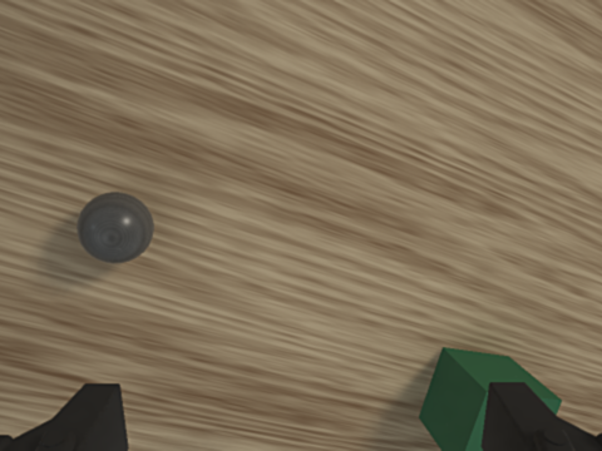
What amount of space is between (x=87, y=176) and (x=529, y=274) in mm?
204

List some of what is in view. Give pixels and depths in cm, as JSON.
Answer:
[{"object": "block", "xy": [467, 395], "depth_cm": 20.9}, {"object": "ball", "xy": [116, 227], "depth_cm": 16.1}]

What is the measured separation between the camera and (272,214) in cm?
19.8

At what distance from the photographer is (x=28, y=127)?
0.17 m

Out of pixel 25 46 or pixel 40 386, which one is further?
pixel 40 386

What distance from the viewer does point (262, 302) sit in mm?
207

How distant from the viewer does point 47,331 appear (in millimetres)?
190

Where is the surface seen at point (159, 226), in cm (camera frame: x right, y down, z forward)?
(-5.6, 0.0, 18.9)

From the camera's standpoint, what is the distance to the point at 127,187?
0.599 ft

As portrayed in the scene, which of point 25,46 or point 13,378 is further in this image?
point 13,378

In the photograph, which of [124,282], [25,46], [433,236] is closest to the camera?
[25,46]

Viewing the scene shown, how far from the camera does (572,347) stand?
0.25 metres

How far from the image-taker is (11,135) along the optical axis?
0.557 feet

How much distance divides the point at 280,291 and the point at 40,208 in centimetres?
9.9

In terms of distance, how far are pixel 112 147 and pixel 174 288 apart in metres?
0.06

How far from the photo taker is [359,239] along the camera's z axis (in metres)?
0.21

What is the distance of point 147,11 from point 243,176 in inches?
2.66

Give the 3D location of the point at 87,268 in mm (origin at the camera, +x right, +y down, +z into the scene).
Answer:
(-83, 17, 187)
